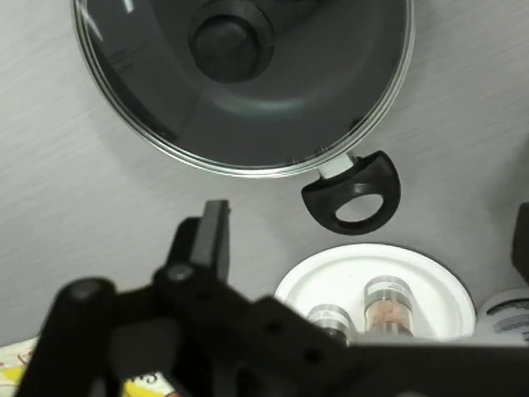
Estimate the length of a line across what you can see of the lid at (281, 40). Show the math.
True size ~ 24.6 cm
Endpoints: (79, 40), (412, 40)
Apparent size = 412 - 79 = 333 px
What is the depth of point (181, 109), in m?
0.459
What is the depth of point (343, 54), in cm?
46.0
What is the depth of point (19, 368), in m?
0.743
